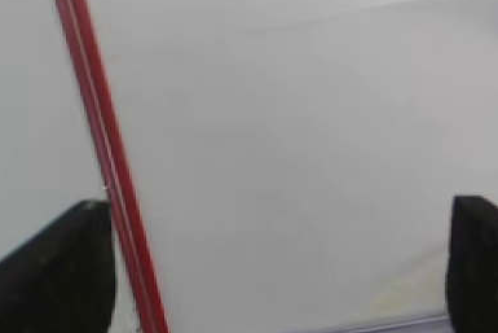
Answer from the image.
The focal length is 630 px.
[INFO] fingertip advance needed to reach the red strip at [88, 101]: 12.0 cm
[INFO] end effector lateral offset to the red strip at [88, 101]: 7.1 cm to the left
